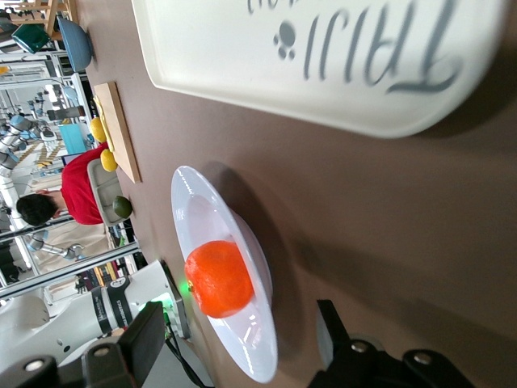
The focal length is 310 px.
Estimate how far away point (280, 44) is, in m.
0.175
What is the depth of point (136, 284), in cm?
77.3
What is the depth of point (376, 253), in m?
0.163
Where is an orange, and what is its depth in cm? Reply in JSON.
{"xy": [216, 272], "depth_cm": 26.2}
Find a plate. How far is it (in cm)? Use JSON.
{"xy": [203, 218], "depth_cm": 34.6}
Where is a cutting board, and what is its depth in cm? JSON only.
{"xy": [107, 92], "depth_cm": 73.0}
